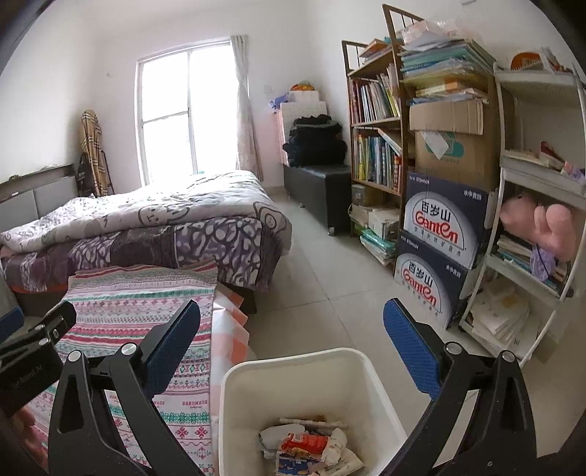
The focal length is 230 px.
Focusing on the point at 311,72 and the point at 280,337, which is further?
the point at 311,72

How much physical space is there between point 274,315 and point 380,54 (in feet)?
3.833

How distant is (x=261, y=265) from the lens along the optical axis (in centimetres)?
68.2

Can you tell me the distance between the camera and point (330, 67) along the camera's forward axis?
5.470 ft

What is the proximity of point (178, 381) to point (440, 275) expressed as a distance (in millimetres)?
767

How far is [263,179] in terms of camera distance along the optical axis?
263.4 cm

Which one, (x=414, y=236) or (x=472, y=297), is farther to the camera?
(x=414, y=236)

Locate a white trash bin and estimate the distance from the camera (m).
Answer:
(293, 370), 0.318 m

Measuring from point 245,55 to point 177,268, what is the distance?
265.1cm

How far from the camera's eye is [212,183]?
3.995 feet

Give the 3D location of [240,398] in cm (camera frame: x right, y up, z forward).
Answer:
(-8.6, -25.8, 29.4)

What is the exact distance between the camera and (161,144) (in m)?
2.279

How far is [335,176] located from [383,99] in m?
0.538

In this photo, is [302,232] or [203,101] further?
[203,101]

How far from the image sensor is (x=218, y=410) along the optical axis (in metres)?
0.230

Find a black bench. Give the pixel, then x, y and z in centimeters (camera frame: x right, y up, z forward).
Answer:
[315, 190], at (14.9, 32.3, 147.9)

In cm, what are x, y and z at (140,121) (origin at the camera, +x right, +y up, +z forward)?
(-191.4, 147.8, 205.8)

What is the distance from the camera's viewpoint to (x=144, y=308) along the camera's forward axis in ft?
1.384

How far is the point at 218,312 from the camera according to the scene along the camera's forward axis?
428 mm

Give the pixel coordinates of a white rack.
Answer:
(540, 173)
